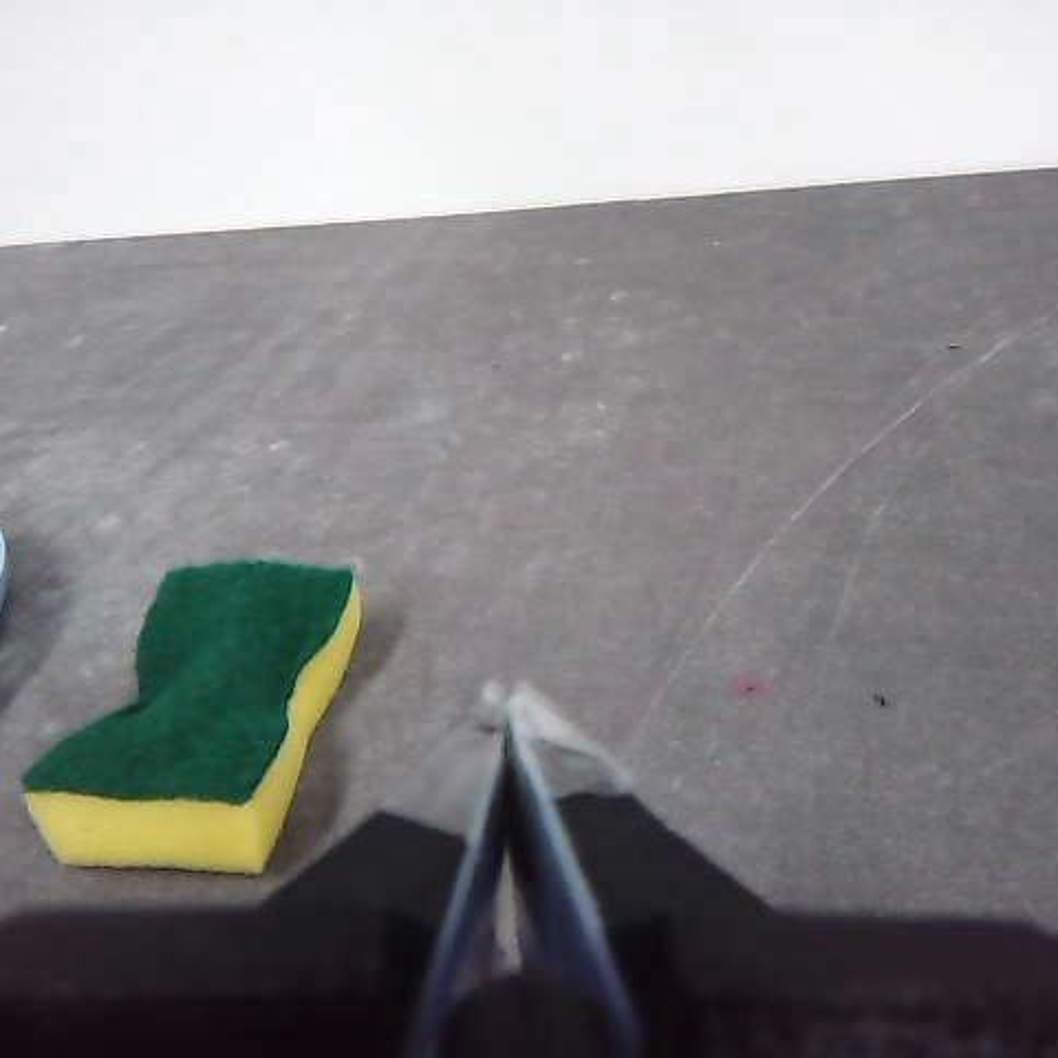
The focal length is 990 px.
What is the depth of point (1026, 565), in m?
0.335
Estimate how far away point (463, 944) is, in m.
0.091
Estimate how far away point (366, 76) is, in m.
0.742
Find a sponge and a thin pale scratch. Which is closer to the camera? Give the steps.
Sponge: pixel (179, 781), depth ≈ 26.5 cm
Thin pale scratch: pixel (1003, 342), depth ≈ 47.6 cm
Comparison: 26.5 < 47.6
Closer: sponge
